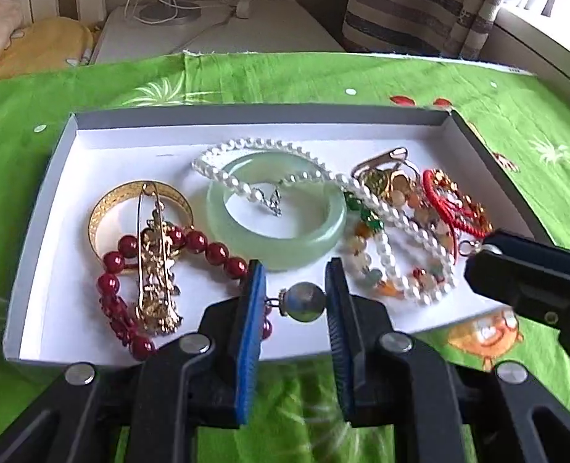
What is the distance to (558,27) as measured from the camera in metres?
0.528

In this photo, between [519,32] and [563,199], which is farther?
[519,32]

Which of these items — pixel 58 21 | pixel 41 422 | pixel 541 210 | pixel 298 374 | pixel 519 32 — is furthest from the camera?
pixel 58 21

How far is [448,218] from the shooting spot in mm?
209

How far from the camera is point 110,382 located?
0.077 meters

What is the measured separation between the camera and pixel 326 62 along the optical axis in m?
0.361

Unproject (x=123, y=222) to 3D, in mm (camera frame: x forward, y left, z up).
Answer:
(201, 91, 3)

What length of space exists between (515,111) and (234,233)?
36.5 centimetres

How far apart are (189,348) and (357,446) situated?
107 mm

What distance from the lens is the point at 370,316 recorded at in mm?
97

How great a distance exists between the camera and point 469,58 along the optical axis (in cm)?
55.8

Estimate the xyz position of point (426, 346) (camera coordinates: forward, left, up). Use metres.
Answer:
(0.081, -0.032, -0.027)

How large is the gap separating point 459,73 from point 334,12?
2.414 feet

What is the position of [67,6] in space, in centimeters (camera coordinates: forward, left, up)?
(72.2, 56.4, 54.5)

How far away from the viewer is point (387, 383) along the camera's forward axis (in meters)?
0.077

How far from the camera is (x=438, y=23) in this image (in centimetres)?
66.4

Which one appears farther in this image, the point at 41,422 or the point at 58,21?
the point at 58,21

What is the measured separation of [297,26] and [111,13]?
48.2 cm

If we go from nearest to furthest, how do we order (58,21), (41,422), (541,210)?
(41,422) < (541,210) < (58,21)

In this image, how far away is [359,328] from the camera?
3.65 inches

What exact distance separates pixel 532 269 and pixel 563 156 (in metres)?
0.308

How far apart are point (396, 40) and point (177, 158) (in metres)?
0.673

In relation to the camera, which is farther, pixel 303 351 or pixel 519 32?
pixel 519 32
